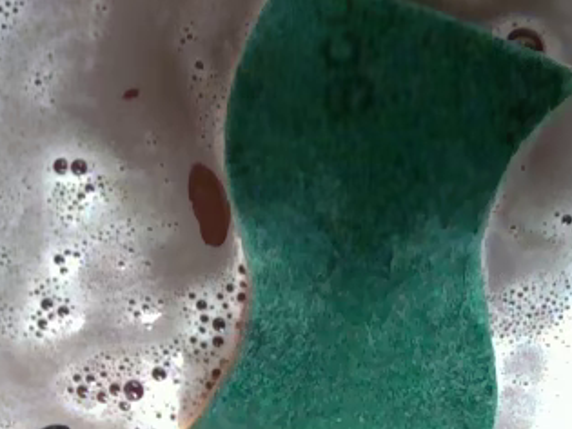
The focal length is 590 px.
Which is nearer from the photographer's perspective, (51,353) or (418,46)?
(418,46)

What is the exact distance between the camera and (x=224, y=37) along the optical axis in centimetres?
14.3

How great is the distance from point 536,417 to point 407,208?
0.232 feet

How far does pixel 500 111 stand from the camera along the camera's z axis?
12.5cm

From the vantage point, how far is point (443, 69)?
0.404ft

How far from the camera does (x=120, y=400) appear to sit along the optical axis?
0.501ft

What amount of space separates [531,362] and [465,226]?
47 millimetres

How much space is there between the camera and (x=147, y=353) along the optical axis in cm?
15.1

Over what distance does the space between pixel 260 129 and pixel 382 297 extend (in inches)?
1.79

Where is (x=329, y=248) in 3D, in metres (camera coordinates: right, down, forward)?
(0.010, 0.008, 0.130)

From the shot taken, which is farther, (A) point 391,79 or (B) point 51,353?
(B) point 51,353

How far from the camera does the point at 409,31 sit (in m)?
0.122

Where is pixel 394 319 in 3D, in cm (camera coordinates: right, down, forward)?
(2.4, 2.3, 13.0)

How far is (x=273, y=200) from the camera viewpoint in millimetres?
132

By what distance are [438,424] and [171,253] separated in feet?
0.249

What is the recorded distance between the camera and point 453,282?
13.0 cm

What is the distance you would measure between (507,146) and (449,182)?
0.049ft

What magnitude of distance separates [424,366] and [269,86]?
71 mm

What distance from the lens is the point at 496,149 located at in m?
0.126

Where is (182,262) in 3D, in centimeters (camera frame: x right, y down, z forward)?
(-2.6, 1.2, 14.8)
